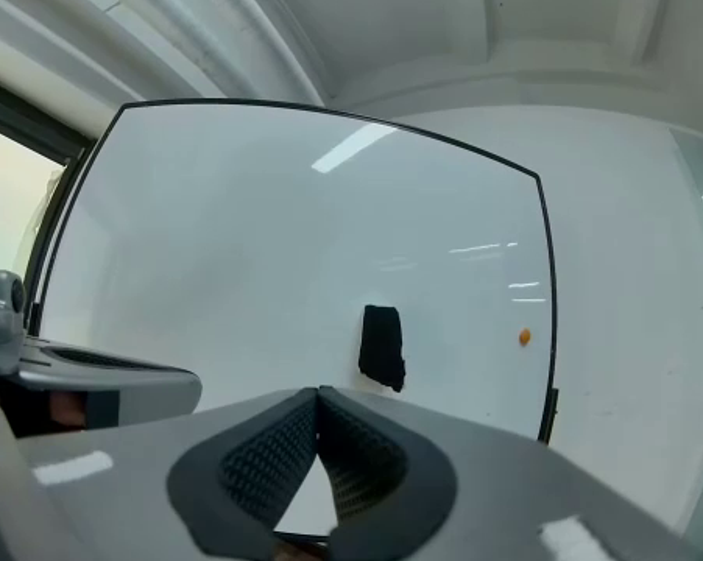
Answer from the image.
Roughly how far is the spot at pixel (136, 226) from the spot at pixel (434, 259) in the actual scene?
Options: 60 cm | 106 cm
60 cm
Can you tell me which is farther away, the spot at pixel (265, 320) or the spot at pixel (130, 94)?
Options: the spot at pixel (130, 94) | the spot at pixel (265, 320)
the spot at pixel (130, 94)
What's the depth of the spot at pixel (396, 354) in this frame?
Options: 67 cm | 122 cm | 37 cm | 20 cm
37 cm
